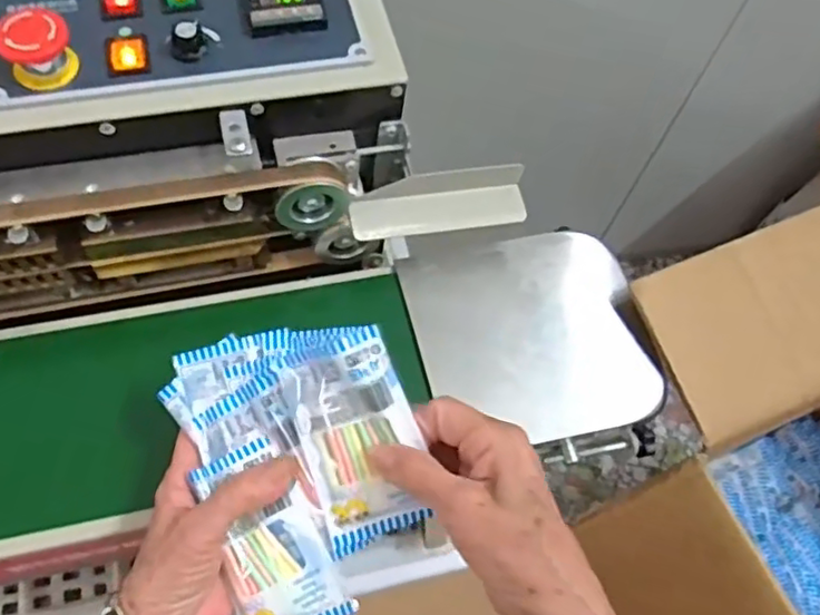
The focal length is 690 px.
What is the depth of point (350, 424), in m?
0.342
